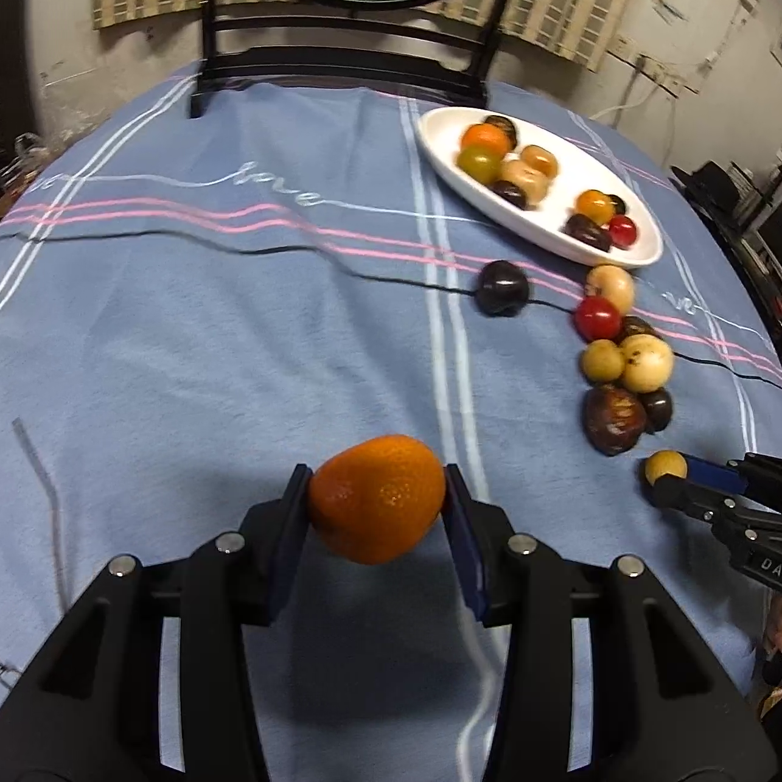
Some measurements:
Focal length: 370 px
If a pan meant to centre the blue cloth at (x=170, y=371) went the wrong way, which edge of the view would the blue cloth at (x=170, y=371) drift toward, right or left?

left

Is the part of the blue cloth at (x=170, y=371) lost if only the left half of the frame is kept?

no

